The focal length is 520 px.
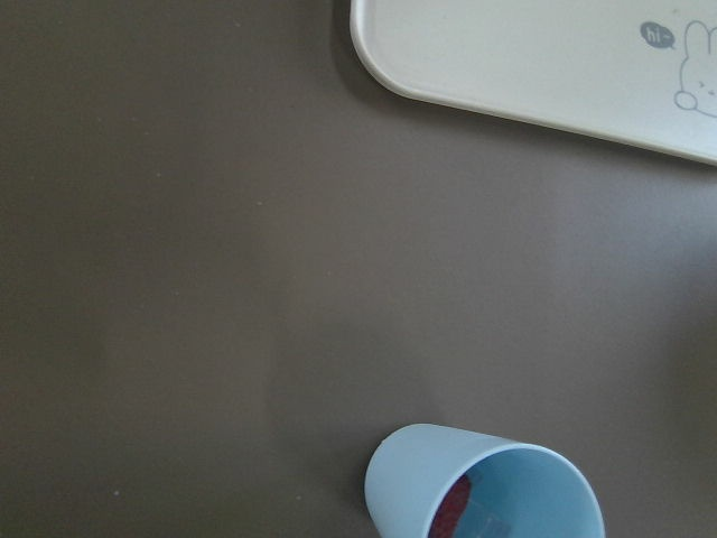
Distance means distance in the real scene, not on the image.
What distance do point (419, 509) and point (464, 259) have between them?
0.14m

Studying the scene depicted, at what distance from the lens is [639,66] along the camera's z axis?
1.054ft

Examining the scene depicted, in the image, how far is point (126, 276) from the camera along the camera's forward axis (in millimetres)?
224

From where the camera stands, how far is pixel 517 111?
28.2 centimetres

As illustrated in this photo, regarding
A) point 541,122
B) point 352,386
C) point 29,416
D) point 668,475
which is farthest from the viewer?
point 668,475

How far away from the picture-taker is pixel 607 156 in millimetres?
311

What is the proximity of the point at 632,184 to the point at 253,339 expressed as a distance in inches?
9.53

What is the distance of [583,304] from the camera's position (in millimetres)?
299

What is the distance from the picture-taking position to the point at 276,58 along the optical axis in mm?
250

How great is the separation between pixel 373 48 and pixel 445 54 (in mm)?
41

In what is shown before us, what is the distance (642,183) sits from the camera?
0.32m

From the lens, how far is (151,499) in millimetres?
222

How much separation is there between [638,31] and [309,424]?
0.31 metres

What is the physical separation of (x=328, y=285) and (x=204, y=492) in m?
0.11

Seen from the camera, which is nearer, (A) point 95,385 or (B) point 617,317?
(A) point 95,385

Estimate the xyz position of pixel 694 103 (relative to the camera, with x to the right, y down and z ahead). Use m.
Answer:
(0.216, -0.108, 0.334)

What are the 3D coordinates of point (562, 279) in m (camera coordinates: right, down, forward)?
(0.115, 0.004, 0.295)

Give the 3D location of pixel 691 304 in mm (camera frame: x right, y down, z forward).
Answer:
(208, 20, 325)

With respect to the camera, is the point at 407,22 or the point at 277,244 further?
the point at 407,22

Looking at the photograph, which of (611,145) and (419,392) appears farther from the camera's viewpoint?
(611,145)

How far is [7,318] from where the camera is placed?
0.21 m

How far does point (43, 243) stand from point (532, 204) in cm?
24.2

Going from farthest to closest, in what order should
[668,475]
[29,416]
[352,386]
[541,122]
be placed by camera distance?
1. [668,475]
2. [541,122]
3. [352,386]
4. [29,416]
